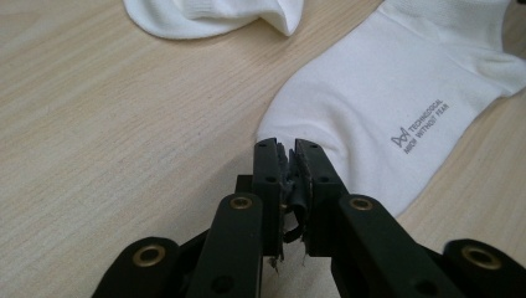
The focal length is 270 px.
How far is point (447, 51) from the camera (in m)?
0.17
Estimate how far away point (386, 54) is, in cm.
15.6
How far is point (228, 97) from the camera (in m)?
0.13
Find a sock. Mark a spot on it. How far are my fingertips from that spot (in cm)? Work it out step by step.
Where the fingertips would meet: pixel (286, 167), depth ≈ 11.4 cm
Sock: pixel (383, 101), depth ≈ 14.1 cm
Forward = object depth − fingertip depth = 14.1 − 11.4 = 2.7 cm
Right of the fingertips ≈ 5.4 cm
Down from the fingertips ≈ -3.3 cm
Distance = √(forward² + right² + down²) = √(2.7² + 5.4² + (-3.3)²) = 6.9 cm
